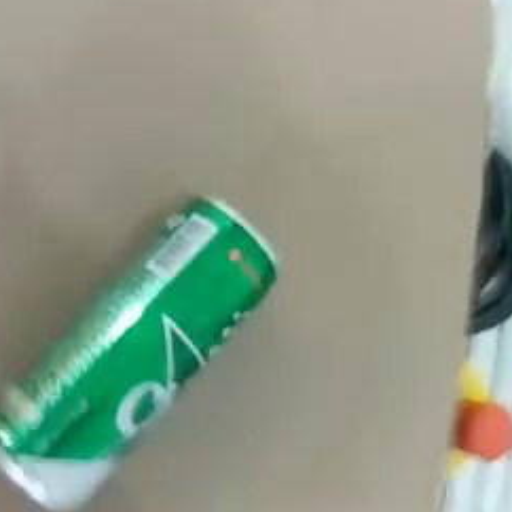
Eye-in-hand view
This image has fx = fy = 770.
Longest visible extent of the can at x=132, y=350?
Approx. 13.5 centimetres
